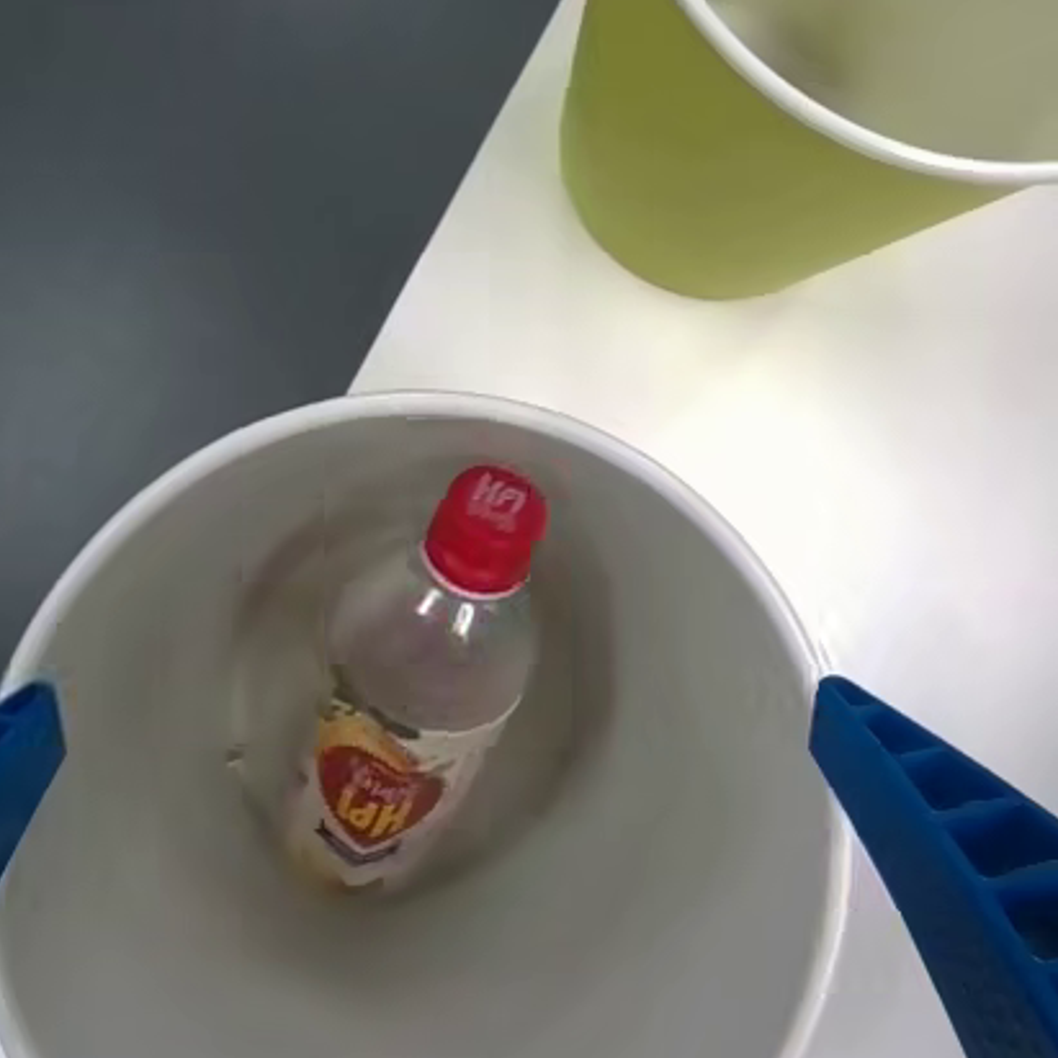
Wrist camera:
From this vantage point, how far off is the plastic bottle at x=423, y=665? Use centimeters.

about 32.1 cm

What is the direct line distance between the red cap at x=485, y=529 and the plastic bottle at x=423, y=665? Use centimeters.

about 5.4 cm

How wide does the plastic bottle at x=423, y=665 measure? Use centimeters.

about 6.3 cm

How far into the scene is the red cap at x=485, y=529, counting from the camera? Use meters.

about 0.299 m

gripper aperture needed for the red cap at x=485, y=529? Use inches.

about 1.2 in

